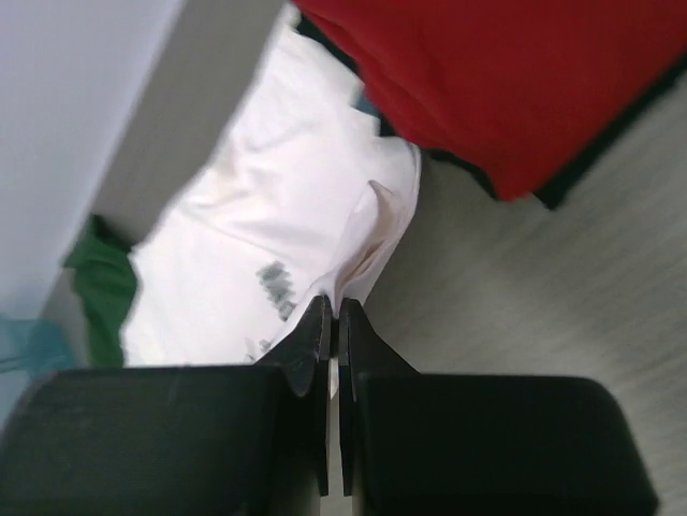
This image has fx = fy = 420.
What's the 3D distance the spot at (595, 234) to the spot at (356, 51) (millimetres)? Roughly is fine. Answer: 164 millimetres
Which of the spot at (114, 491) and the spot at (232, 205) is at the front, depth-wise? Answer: The spot at (114, 491)
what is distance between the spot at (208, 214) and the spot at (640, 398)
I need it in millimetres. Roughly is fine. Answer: 371 millimetres
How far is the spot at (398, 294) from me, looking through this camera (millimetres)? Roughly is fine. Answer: 309 millimetres
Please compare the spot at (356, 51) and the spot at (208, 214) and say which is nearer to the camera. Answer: The spot at (356, 51)
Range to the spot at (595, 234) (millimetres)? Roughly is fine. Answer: 234 millimetres
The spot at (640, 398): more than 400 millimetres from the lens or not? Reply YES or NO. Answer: NO
